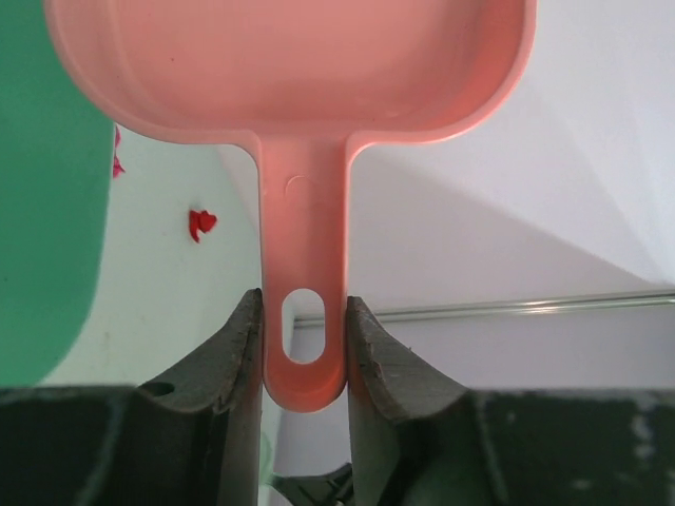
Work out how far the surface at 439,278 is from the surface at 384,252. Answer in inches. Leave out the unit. 7
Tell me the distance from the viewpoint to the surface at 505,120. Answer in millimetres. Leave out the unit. 779
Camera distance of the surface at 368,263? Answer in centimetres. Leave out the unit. 106
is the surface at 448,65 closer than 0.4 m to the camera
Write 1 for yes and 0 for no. 1
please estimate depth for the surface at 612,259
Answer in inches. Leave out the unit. 41
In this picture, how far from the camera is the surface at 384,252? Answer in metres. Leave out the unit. 1.03
